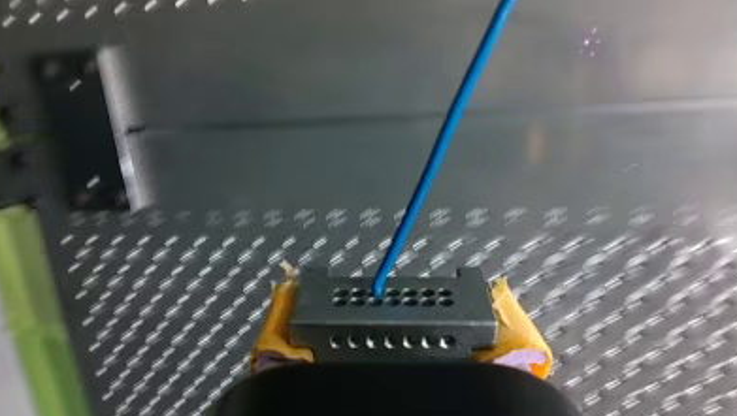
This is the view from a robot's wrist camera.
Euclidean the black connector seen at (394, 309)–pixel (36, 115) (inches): 13.1
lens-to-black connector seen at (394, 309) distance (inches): 4.5
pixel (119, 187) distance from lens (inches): 14.0
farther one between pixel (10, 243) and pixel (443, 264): pixel (10, 243)
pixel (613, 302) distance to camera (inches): 11.6
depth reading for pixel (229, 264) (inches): 13.9
